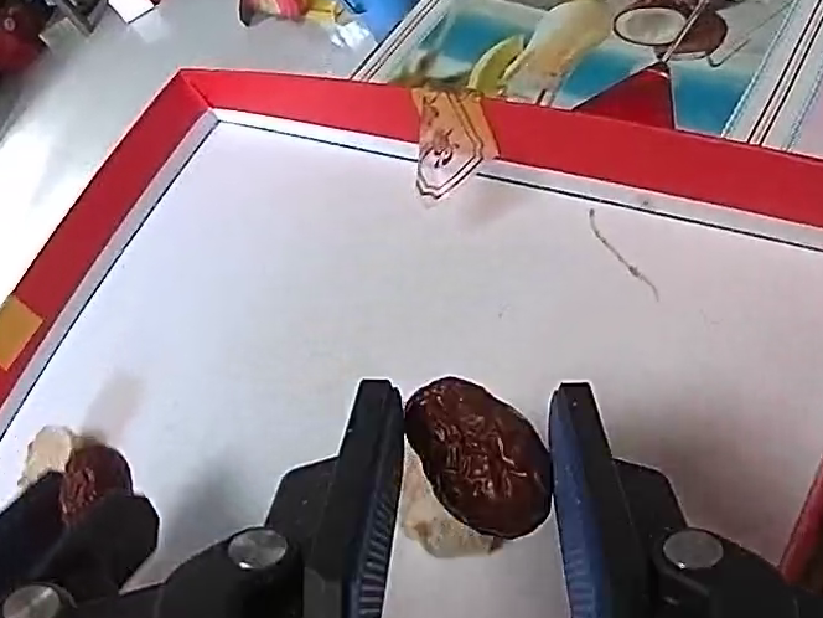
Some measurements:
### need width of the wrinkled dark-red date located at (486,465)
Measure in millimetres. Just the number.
18

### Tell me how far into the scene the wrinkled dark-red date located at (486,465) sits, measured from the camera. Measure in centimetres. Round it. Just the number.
11

